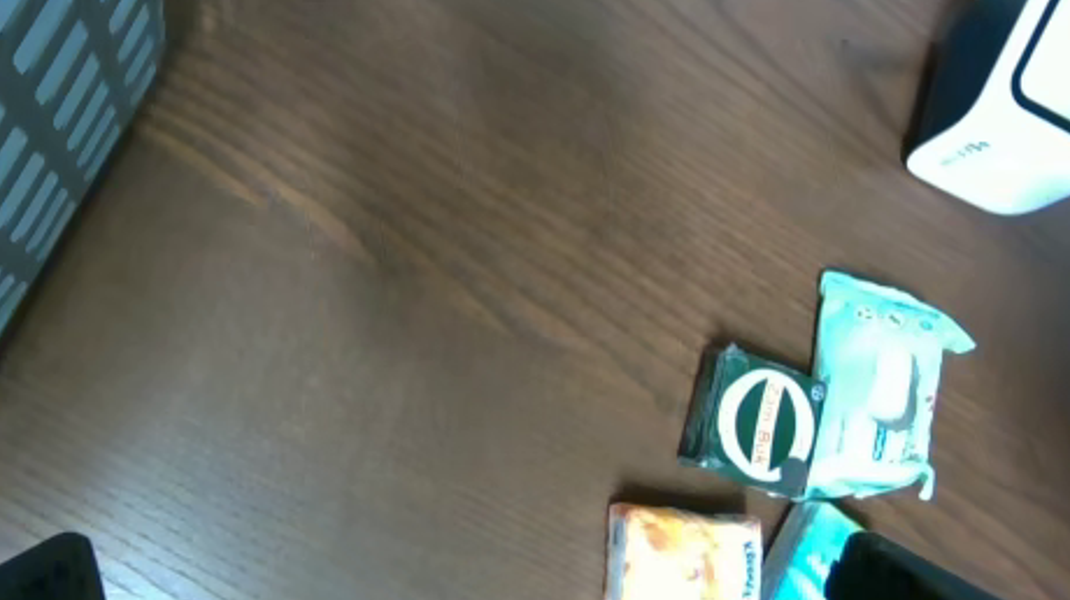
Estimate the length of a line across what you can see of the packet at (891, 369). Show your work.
Physical size ≈ 11.3 cm
Opposite edges: (881, 492), (899, 290)
Size in the image = sqrt((899 - 881)^2 + (492 - 290)^2) = 203 px
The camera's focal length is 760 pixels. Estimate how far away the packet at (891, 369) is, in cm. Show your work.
Distance from the camera = focal length * physical size / size in the image = 760 * 11.3 / 203 = 42.3 cm
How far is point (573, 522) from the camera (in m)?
0.376
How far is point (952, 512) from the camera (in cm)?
42.8
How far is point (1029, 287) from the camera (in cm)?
46.3
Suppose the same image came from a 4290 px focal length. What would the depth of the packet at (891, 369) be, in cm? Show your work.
Distance from the camera = focal length * physical size / size in the image = 4290 * 11.3 / 203 = 238.8 cm
